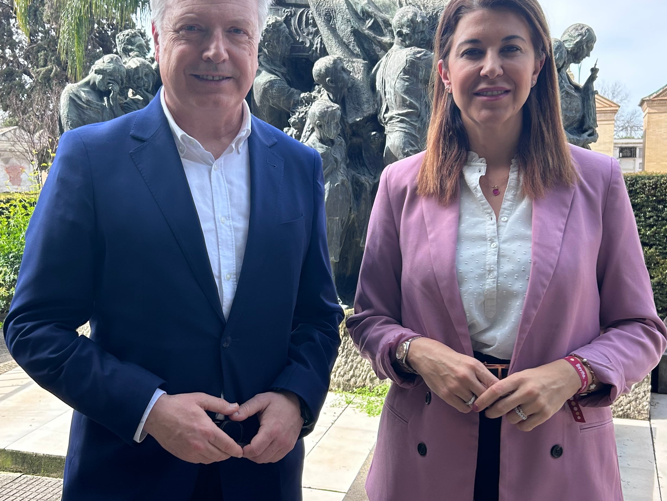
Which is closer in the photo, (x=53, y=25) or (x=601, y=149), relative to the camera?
(x=53, y=25)

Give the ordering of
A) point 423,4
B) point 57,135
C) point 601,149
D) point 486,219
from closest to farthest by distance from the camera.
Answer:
point 486,219 → point 423,4 → point 57,135 → point 601,149

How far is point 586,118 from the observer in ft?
17.8

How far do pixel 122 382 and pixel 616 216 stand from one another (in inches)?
41.9

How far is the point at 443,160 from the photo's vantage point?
5.22ft

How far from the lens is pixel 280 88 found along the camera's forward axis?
220 inches

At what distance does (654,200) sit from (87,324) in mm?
5892

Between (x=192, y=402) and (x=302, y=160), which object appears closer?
(x=192, y=402)

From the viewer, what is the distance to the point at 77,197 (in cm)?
132

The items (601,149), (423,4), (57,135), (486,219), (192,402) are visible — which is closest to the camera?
(192,402)

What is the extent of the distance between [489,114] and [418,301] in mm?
420

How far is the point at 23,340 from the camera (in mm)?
1292

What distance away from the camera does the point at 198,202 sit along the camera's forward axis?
4.82 feet

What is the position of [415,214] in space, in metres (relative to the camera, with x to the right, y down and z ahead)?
(0.18, -0.08, 1.60)

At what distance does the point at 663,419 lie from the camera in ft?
14.1

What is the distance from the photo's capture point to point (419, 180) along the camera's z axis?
162 centimetres

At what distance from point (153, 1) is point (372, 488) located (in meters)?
1.18

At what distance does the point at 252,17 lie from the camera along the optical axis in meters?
1.47

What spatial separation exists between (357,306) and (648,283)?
0.63 metres

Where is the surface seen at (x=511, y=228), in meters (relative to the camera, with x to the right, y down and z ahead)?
(0.37, -0.04, 1.53)

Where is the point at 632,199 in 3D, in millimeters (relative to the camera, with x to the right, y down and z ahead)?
(3157, -532, 7801)

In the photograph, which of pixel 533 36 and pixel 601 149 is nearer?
pixel 533 36

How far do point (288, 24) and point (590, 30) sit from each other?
2.38 metres
